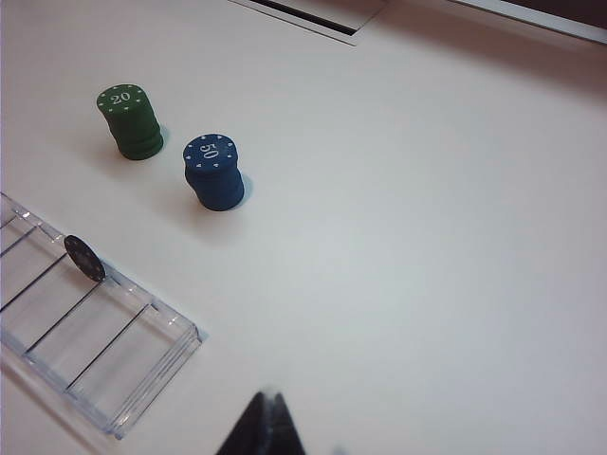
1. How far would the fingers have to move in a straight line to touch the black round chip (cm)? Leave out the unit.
25.0
